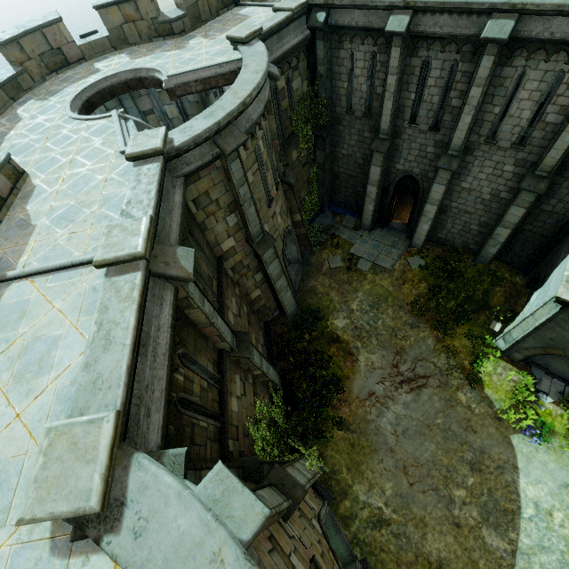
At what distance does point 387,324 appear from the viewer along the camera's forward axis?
14.5 m

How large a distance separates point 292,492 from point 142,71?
47.5 ft

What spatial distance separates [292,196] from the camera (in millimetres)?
13984

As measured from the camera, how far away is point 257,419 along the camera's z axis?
10.3 metres

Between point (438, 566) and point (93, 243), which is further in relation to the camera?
point (438, 566)

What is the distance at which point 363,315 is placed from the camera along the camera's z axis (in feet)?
49.2

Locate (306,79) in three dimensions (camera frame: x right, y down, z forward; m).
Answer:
(1.04, -9.82, 13.63)

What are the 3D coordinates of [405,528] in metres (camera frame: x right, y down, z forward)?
(4.41, 8.86, 10.33)

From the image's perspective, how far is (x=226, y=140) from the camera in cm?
769

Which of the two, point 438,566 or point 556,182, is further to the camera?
point 556,182

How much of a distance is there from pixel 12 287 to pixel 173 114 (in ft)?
41.4

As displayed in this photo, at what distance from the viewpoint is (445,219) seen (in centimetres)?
1505

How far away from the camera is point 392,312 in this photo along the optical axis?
14.8 metres

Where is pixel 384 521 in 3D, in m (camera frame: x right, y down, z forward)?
(3.71, 8.79, 10.55)

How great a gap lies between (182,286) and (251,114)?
5.75m

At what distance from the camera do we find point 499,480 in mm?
10492

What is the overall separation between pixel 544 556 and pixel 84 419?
46.9ft

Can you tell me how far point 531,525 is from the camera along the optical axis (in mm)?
9672

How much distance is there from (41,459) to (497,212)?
1702cm

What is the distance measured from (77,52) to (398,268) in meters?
17.7

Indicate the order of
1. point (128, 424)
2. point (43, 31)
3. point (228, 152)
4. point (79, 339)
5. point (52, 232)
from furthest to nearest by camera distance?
point (43, 31), point (228, 152), point (52, 232), point (79, 339), point (128, 424)

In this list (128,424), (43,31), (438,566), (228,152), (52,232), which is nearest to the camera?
(128,424)

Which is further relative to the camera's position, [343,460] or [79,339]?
[343,460]
